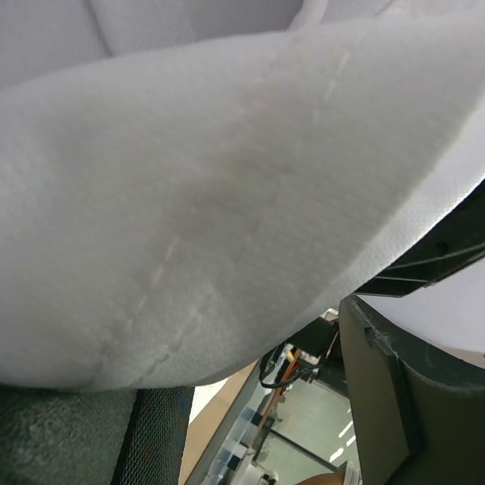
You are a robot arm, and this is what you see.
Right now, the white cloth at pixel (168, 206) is 3.4 in from the gripper tips.
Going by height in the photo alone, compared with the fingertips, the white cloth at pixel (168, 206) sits higher.
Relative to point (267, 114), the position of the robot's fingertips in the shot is lower.
